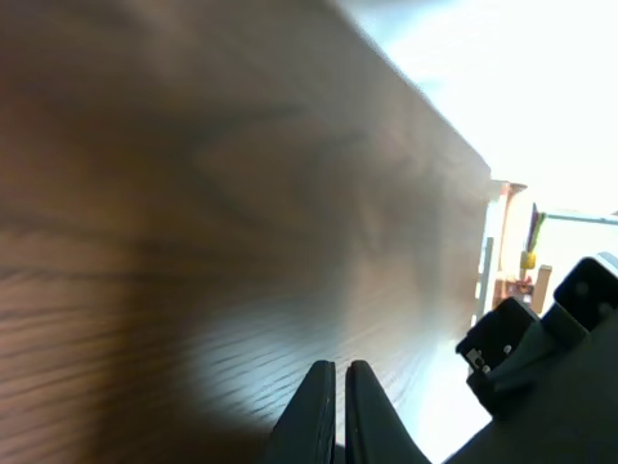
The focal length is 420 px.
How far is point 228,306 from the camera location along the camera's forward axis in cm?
20.4

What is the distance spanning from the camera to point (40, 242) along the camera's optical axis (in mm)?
128

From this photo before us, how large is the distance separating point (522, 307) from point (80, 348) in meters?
0.263

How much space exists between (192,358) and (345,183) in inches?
6.38

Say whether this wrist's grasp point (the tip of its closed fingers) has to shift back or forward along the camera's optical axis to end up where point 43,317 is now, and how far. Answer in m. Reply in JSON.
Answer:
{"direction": "forward", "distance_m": 0.037}

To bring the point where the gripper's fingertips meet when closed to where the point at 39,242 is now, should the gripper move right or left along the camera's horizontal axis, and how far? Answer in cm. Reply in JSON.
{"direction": "left", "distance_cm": 8.5}

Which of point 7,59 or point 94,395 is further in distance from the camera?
point 94,395

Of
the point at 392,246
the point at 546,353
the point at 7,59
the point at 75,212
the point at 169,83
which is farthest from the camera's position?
the point at 392,246

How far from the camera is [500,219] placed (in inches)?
47.56

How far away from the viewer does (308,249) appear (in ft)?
0.867

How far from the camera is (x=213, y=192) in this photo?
0.613ft

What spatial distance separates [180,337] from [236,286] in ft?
0.122

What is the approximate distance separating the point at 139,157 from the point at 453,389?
2.758ft

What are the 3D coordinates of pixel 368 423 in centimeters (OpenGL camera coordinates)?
(0.9, -2.9, -6.3)

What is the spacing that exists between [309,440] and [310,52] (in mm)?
224

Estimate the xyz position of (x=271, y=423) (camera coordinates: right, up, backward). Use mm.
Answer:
(-22, -113, -249)

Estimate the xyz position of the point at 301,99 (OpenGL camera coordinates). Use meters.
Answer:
(-0.004, 0.075, -0.238)

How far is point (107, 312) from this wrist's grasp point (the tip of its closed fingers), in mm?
93

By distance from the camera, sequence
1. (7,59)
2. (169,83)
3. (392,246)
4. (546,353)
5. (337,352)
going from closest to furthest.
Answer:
(7,59), (169,83), (546,353), (337,352), (392,246)

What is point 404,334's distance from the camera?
0.474 metres

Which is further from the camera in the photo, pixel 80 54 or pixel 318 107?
pixel 318 107

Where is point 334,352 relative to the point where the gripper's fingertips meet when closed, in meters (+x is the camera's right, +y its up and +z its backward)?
(0.014, -0.057, -0.220)

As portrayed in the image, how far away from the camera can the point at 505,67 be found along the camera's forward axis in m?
0.385

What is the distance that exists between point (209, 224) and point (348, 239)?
0.145 metres

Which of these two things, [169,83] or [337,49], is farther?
[337,49]

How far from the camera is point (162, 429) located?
17.7 centimetres

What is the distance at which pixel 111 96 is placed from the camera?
0.141 meters
